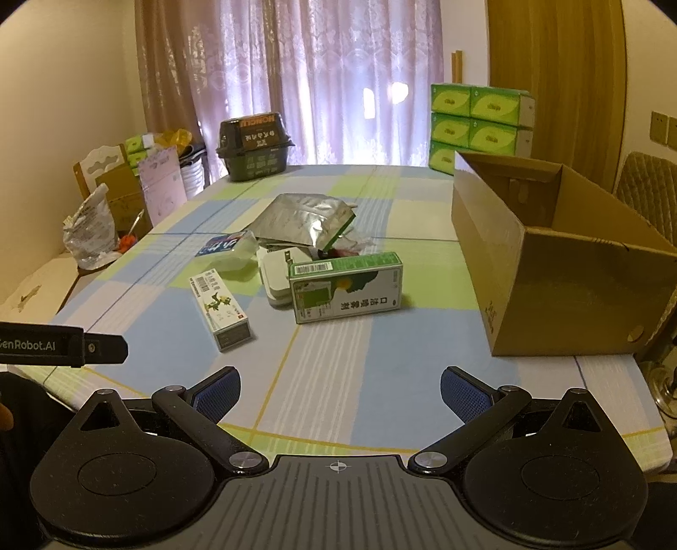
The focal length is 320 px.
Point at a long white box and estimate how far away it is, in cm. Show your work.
Position in the image: (219, 311)
Endpoints: (203, 317), (237, 301)
Size in pixels = sqrt((237 - 203)^2 + (317 - 301)^2) = 38 px
Actual size: about 4.0 cm
Depth = focal length * actual size / size in pixels = 320 * 4.0 / 38 = 33.7 cm
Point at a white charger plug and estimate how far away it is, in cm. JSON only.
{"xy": [277, 275], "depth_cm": 35.4}
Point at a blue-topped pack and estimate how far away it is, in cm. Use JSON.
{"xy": [227, 246], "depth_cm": 40.0}
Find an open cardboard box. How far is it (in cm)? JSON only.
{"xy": [550, 271], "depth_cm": 21.4}
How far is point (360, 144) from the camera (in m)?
1.63
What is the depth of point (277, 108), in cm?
150.0
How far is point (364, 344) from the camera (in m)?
0.31
